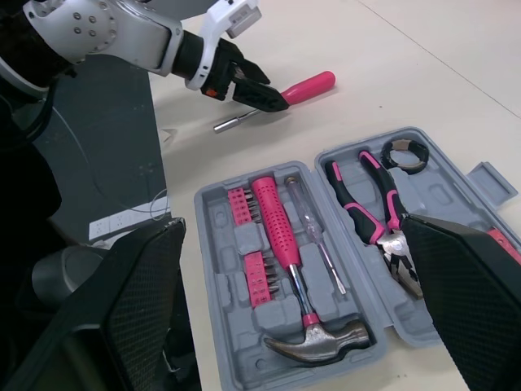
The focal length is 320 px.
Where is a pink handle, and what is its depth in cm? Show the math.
Pixel: (321, 83)
Edge pixels: (285, 99), (334, 77)
Size in the image = sqrt((334 - 285)^2 + (99 - 77)^2) = 54 px
True size: about 7.4 cm
Depth = focal length * true size / size in the image = 320 * 7.4 / 54 = 43.9 cm
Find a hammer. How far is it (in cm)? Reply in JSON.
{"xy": [322, 346], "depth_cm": 23.4}
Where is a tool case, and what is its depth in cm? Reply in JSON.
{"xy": [438, 191], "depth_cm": 30.0}
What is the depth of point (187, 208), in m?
0.350
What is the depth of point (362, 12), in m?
0.569
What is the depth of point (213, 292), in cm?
26.6
